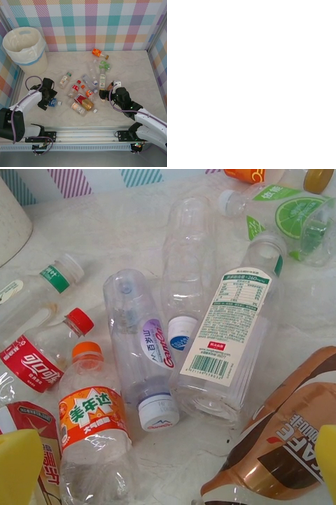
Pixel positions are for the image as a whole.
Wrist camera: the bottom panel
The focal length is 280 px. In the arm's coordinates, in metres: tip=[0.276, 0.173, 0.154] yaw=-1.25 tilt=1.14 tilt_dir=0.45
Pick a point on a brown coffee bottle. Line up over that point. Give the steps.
Brown coffee bottle: at (302, 442)
Where the gripper would land: (222, 491)
Offset right in the picture ≈ 0.053 m
Offset up in the picture ≈ 0.019 m
Picture right, in the arm's axes = (cos(yaw), sin(yaw)) = (cos(-1.25), sin(-1.25)) = (0.315, -0.949)
Picture up, in the arm's axes = (-sin(yaw), cos(yaw)) = (0.949, 0.315)
Move = offset right · picture right + offset up · picture up = 0.053 · (0.315, -0.949) + 0.019 · (0.949, 0.315) = (0.035, -0.044) m
New position = tip + move = (0.276, 0.173) + (0.035, -0.044) = (0.311, 0.129) m
Length of the move = √(0.035² + (-0.044)²) = 0.056 m
Lined up already (within 0.02 m)? 0.056 ≥ 0.02, so no
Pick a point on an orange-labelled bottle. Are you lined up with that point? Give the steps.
Orange-labelled bottle: at (89, 421)
Where the gripper would land: (222, 491)
Offset right in the picture ≈ -0.092 m
Offset up in the picture ≈ 0.049 m
Picture right, in the arm's axes = (cos(yaw), sin(yaw)) = (cos(-1.25), sin(-1.25)) = (0.315, -0.949)
Picture up, in the arm's axes = (-sin(yaw), cos(yaw)) = (0.949, 0.315)
Move = offset right · picture right + offset up · picture up = -0.092 · (0.315, -0.949) + 0.049 · (0.949, 0.315) = (0.018, 0.103) m
New position = tip + move = (0.276, 0.173) + (0.018, 0.103) = (0.294, 0.276) m
Length of the move = √(0.018² + 0.103²) = 0.105 m
Lined up (within 0.02 m)? 0.105 ≥ 0.02, so no
